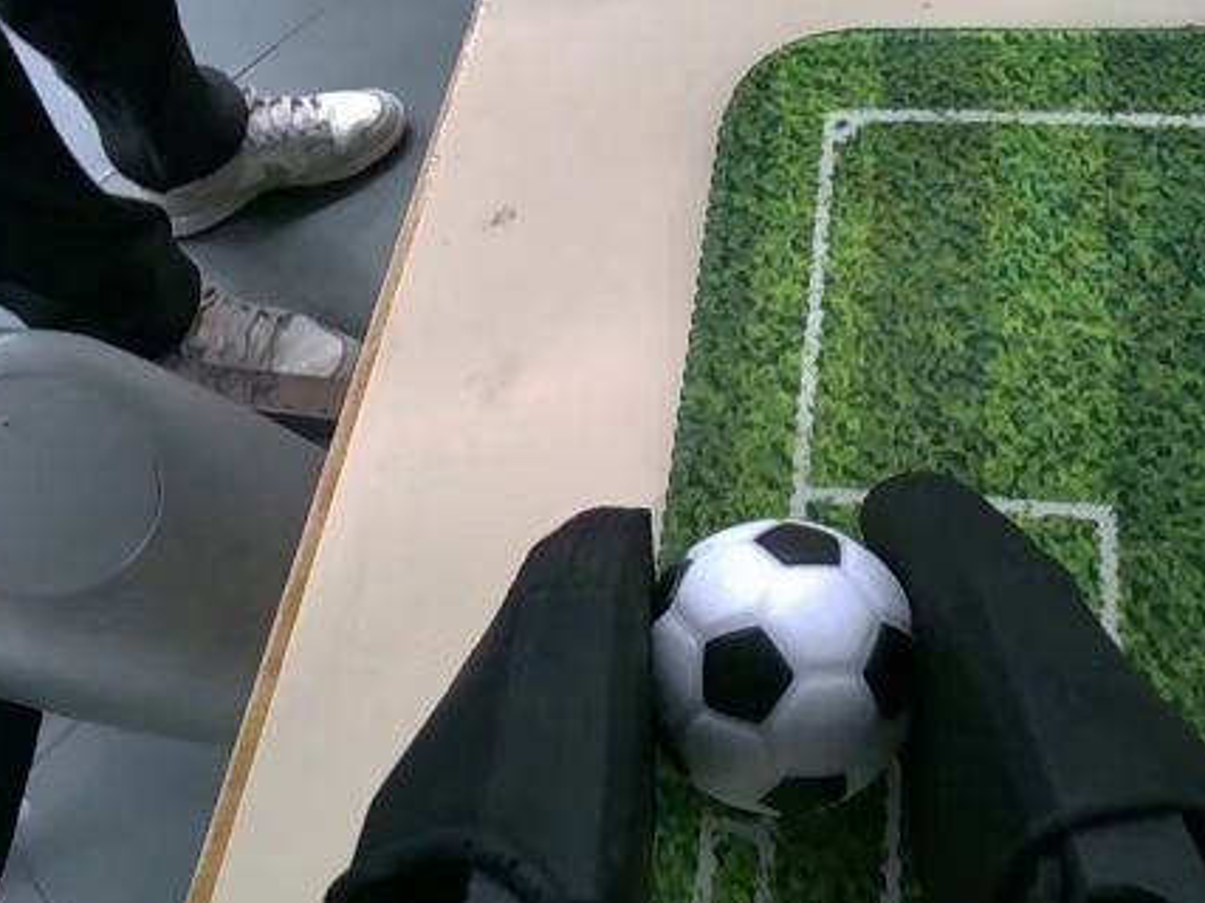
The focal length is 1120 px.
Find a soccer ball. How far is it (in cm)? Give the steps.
Pixel: (783, 619)
Edges: (783, 523), (783, 811)
Span in the image = 811 − 523 = 288 px
Physical span ≈ 2.1 cm
Distance from the camera = focal length × physical span / span in the image = 1120 × 2.1 / 288 = 8.2 cm
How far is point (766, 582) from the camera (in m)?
0.081
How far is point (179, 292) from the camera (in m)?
0.892
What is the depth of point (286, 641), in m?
0.114
